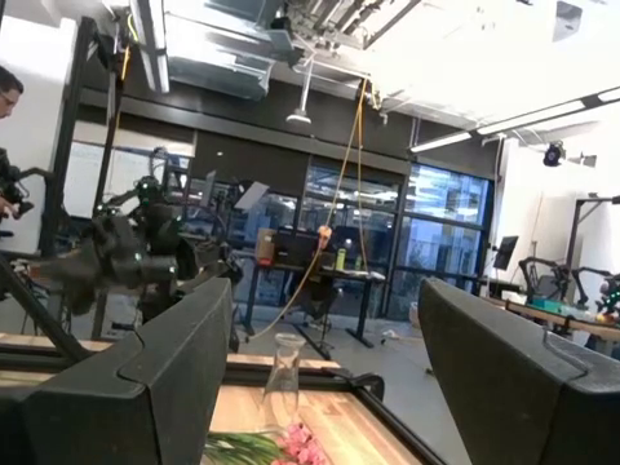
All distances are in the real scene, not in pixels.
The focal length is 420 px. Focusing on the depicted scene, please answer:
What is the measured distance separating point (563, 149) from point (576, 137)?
182 millimetres

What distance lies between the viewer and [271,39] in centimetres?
369.8

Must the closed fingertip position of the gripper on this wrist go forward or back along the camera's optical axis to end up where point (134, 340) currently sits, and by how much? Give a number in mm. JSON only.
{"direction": "back", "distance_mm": 40}

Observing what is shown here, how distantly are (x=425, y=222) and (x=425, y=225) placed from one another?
1.28 inches

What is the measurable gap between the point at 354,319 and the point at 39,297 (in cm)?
438.4

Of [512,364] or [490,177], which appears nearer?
[512,364]

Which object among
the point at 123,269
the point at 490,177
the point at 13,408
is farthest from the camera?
the point at 490,177

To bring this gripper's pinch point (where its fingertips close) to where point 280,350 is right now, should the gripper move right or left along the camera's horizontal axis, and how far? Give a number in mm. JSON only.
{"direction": "left", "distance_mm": 49}

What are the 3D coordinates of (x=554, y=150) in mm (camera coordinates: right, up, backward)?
(2785, 935, -4829)

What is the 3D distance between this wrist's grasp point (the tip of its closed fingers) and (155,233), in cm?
57.6

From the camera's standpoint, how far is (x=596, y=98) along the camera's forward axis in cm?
390.3

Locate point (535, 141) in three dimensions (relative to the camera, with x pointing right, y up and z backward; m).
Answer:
(2.692, 1.090, -5.067)

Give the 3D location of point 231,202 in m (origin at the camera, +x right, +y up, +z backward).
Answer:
(-0.741, 0.287, -3.941)

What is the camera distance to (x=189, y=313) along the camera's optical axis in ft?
0.270

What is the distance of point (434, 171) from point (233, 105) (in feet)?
8.661

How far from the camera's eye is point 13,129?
2.923m

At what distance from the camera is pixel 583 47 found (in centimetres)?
356.6

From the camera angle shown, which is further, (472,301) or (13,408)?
(472,301)

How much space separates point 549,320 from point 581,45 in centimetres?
234.0

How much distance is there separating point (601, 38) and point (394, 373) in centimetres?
329.7

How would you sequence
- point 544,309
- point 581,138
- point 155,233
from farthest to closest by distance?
point 581,138
point 544,309
point 155,233

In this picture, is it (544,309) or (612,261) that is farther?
(612,261)

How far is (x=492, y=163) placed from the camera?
557.3cm

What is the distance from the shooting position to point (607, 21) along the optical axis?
323.7cm

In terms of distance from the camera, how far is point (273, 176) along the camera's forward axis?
4.808 meters

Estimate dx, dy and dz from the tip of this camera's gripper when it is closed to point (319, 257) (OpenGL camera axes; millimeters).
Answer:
(86, -236, -4152)

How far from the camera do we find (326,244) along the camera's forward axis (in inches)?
168.07
